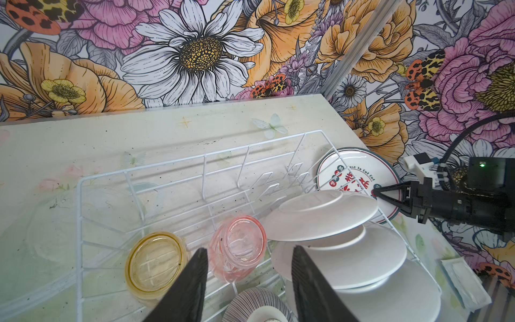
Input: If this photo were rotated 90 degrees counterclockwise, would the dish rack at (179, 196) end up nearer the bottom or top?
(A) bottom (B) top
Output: (A) bottom
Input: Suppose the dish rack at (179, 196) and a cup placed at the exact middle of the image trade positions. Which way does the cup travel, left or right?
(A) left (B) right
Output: (A) left
